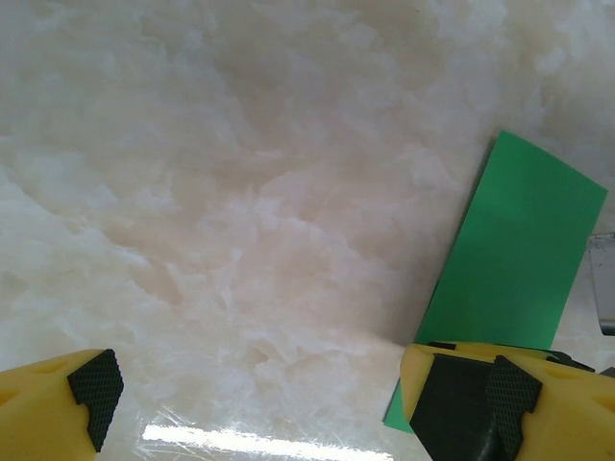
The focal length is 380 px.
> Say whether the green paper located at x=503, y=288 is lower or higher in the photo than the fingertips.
Higher
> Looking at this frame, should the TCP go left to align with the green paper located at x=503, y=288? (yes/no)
No
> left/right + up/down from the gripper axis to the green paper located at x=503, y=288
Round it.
Right by 13 centimetres, then down by 7 centimetres
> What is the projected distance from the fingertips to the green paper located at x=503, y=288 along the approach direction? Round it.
About 13 centimetres
